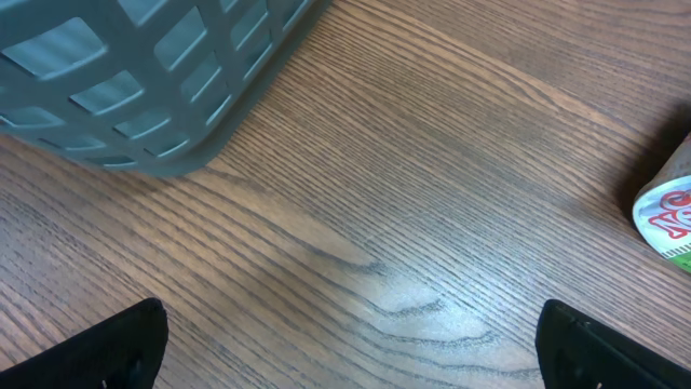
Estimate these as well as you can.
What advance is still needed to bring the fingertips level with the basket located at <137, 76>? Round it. The approach depth from the fingertips to the basket located at <137, 76> is about 5 cm.
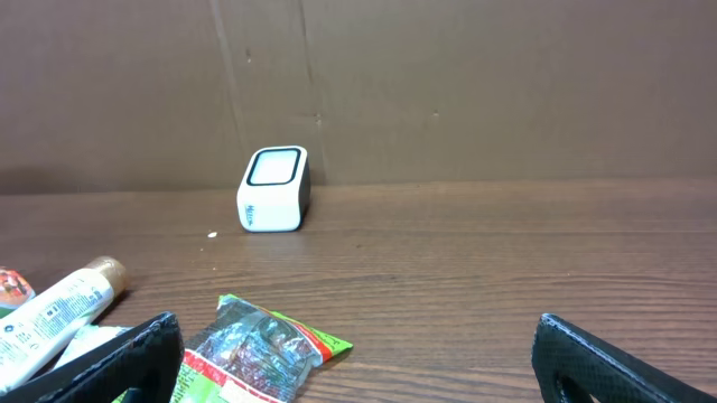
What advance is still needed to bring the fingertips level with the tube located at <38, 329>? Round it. The approach depth from the fingertips to the tube located at <38, 329> is about 17 cm.
